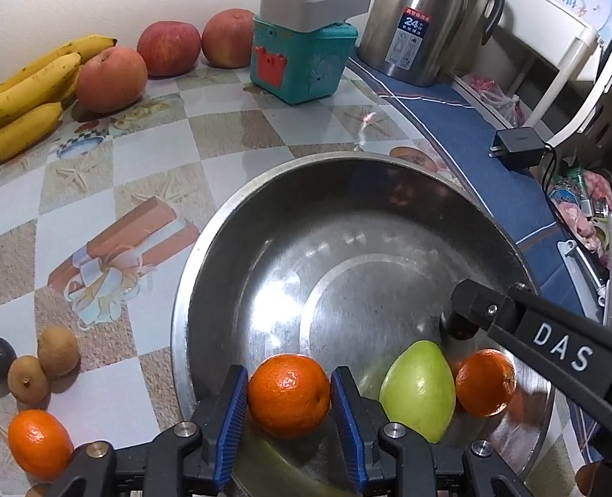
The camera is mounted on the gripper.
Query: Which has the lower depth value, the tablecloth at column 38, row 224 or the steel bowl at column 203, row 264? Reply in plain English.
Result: I'd say the steel bowl.
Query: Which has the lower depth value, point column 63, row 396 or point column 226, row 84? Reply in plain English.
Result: I'd say point column 63, row 396.
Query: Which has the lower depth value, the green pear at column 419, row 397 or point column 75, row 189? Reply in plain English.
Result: I'd say the green pear at column 419, row 397.
